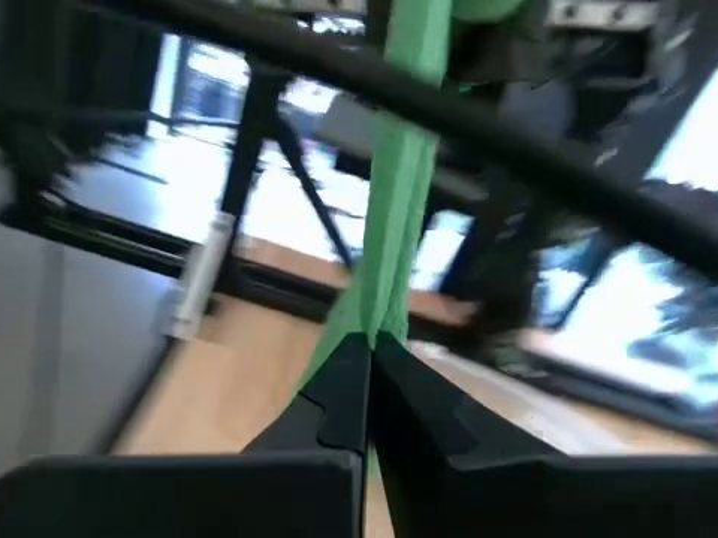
Does the spot at (97, 70) lie beyond 150 in of the camera? (Y/N) Answer: N
Does the spot at (208, 332) lie beyond 50 in of the camera? (Y/N) Answer: N
Does the spot at (187, 360) lie beyond 15 in of the camera? (Y/N) Answer: Y
Does the spot at (516, 217) lie beyond 50 in of the camera? (Y/N) Answer: N
Does the spot at (225, 245) lie beyond 55 in of the camera? (Y/N) Answer: N
Does the spot at (434, 416) lie beyond 1 in of the camera? (Y/N) Answer: Y
From where this photo was taken, how far away is the spot at (11, 21) in inches? A rough figure will do. Tell me briefly. Answer: Relative to the camera, the spot at (11, 21) sits at a depth of 82 in.
